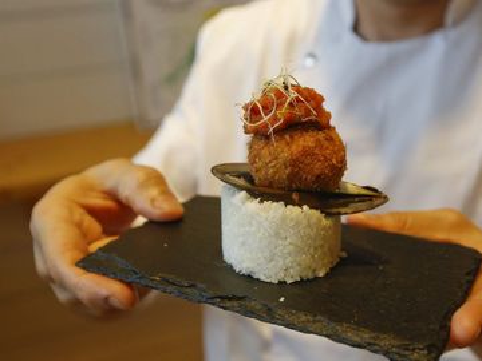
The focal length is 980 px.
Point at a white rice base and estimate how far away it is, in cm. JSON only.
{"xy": [276, 238], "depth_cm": 43.5}
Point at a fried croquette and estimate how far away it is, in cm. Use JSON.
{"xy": [297, 159], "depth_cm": 42.4}
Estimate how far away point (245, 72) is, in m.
0.612
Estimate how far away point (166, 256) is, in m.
0.452
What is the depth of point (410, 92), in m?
0.573
